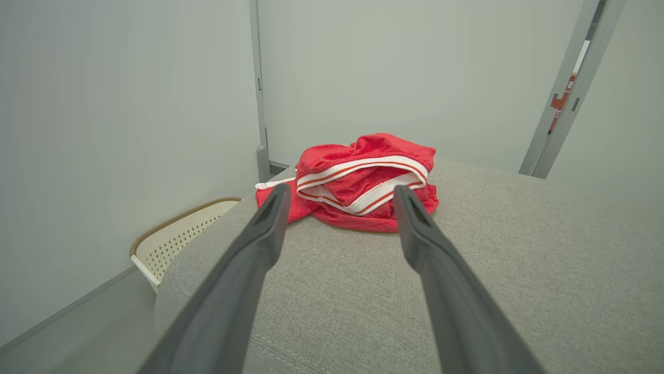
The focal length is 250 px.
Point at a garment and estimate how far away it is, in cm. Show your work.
Position in the image: (363, 181)
Opposite edges: (346, 228), (350, 145)
Span in pixels = √((350 - 346)² + (228 - 145)²) = 83 px
Real span ≈ 11.0 cm
Depth = focal length · real span / span in pixels = 250 · 11.0 / 83 = 33.1 cm
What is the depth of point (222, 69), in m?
0.655
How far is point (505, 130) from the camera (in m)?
0.744
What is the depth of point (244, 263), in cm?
7.1
